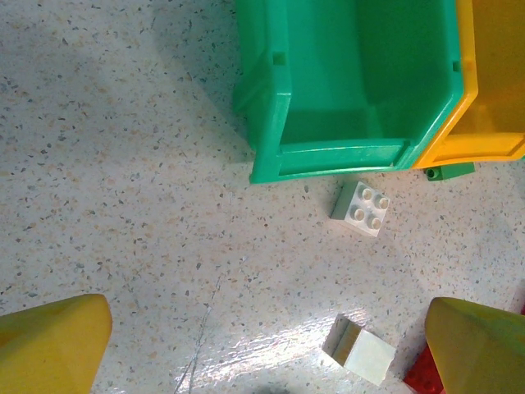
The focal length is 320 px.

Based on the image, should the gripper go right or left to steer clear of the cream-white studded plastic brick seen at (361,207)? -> left
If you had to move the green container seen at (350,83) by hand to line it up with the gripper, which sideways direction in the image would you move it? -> left
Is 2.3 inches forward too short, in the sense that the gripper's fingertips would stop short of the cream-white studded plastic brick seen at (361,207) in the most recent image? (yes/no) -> yes
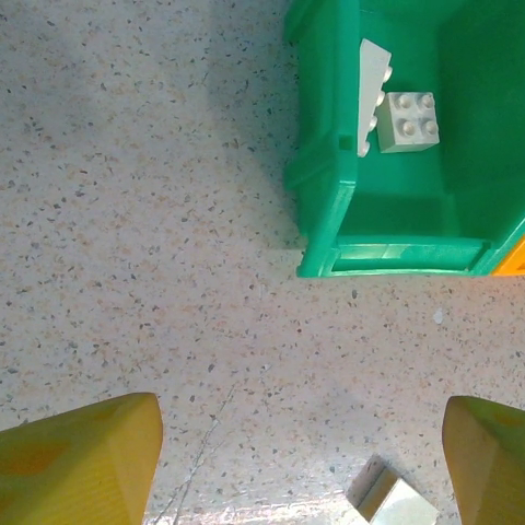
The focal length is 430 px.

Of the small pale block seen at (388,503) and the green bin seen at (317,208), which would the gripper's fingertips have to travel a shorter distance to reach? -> the green bin
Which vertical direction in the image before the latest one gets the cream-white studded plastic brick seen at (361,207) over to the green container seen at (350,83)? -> up
